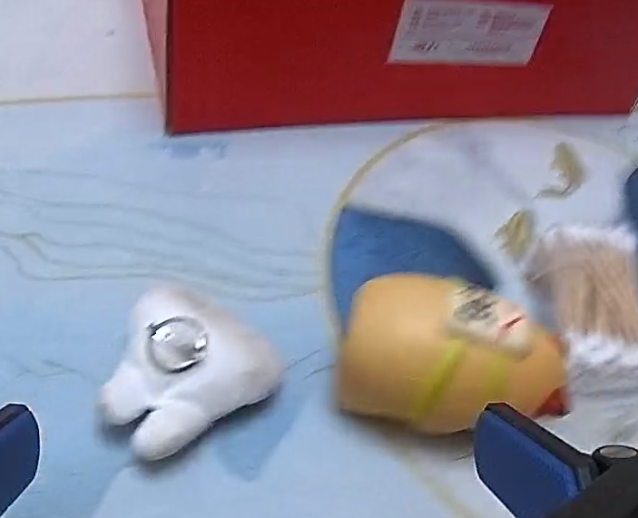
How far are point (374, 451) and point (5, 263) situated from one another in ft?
0.510

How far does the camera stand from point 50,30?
0.355 metres

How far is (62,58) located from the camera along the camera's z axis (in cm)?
33.8

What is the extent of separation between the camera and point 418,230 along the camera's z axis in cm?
29.3

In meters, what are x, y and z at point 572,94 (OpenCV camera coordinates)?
(0.145, -0.092, 0.359)

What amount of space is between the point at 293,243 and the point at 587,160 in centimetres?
18.2

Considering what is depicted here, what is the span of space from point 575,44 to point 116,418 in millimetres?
287

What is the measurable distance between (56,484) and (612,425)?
19.9 centimetres

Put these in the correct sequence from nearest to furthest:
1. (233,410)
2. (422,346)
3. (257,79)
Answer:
1. (422,346)
2. (233,410)
3. (257,79)

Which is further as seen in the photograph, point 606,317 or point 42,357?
point 606,317

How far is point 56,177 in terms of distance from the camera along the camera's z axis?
0.916 ft

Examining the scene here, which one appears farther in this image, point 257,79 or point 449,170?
point 449,170

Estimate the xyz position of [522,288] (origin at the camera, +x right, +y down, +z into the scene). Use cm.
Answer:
(8.7, 1.3, 28.0)

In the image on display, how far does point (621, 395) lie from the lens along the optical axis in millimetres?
241

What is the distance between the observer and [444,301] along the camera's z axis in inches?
7.97

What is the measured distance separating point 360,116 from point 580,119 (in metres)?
0.144

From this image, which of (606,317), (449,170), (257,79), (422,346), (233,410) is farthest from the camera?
(449,170)

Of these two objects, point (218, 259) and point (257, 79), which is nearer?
point (218, 259)

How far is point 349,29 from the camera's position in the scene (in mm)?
286

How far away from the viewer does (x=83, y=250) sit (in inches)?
10.06

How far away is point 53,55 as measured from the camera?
1.110 ft

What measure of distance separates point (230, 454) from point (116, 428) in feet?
0.125

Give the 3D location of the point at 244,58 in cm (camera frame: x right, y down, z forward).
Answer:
(-3.1, -8.7, 28.3)
